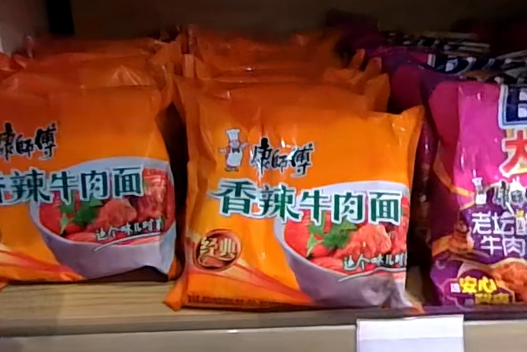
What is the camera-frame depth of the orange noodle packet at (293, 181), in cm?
33.1
